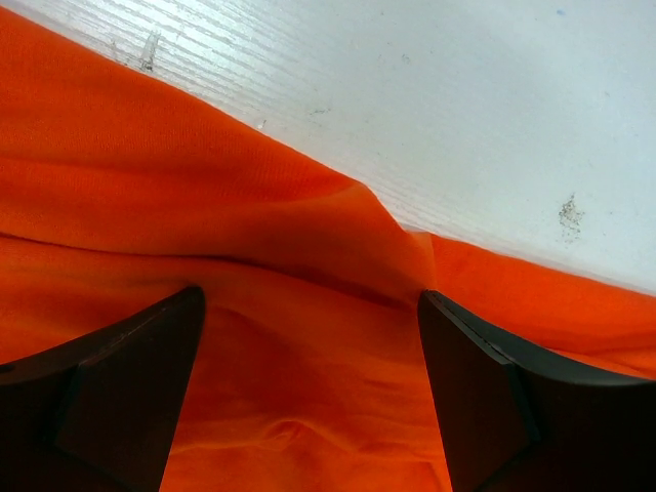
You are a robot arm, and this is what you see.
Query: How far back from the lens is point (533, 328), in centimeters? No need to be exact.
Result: 19 centimeters
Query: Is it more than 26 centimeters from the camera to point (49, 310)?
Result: no
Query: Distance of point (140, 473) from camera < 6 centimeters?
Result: no
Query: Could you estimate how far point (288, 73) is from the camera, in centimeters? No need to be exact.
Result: 14 centimeters
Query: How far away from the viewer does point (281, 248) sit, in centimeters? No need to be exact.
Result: 15 centimeters
